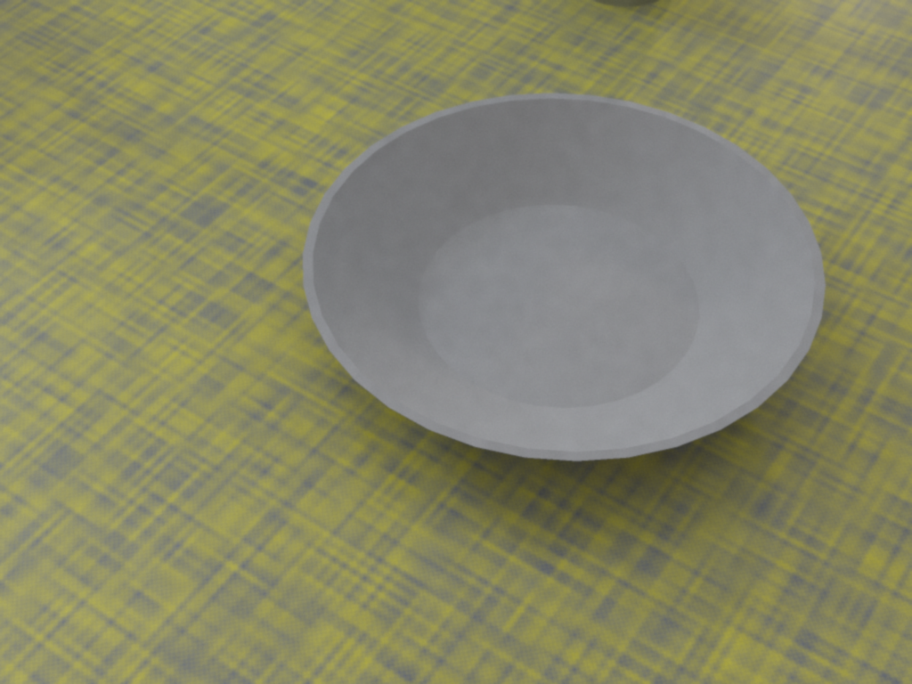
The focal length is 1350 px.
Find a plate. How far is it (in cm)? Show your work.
Position in the image: (564, 276)
Edge pixels: (303, 258), (824, 294)
Span in the image = sqrt((824 - 303)**2 + (294 - 258)**2) = 522 px
Real span ~ 15.3 cm
Distance from the camera = focal length * real span / span in the image = 1350 * 15.3 / 522 = 39.6 cm
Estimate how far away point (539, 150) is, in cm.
45.0
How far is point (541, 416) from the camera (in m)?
0.382
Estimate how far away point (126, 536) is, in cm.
36.4
